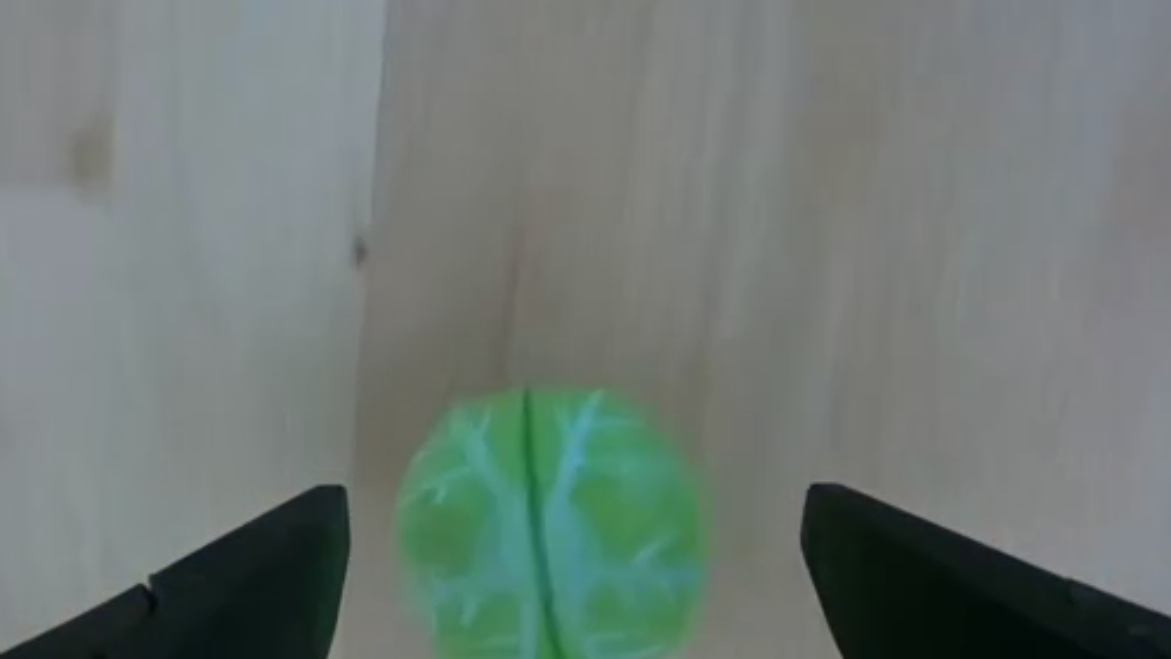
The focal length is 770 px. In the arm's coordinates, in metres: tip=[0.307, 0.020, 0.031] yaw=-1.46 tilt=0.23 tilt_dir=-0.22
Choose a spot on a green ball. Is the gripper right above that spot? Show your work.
Green ball: at (551, 513)
Going straight down, the gripper lands at: (575, 508)
Gap right in the image ~ -0.004 m
Gap up in the image ~ -0.001 m
Image right, in the arm's axes = (cos(yaw), sin(yaw)) = (cos(-1.46), sin(-1.46)) = (0.111, -0.994)
Image up, in the arm's axes = (-sin(yaw), cos(yaw)) = (0.994, 0.111)
Move = gap right * image right + gap up * image up = -0.004 * (0.111, -0.994) + (-0.001) * (0.994, 0.111) = (-0.001, 0.004) m
Target = tip + move = (0.307, 0.020) + (-0.001, 0.004) = (0.306, 0.024) m
Distance to move = sqrt((-0.001)**2 + 0.004**2) = 0.004 m
Lined up (within 0.02 m)? 0.004 < 0.02, so yes
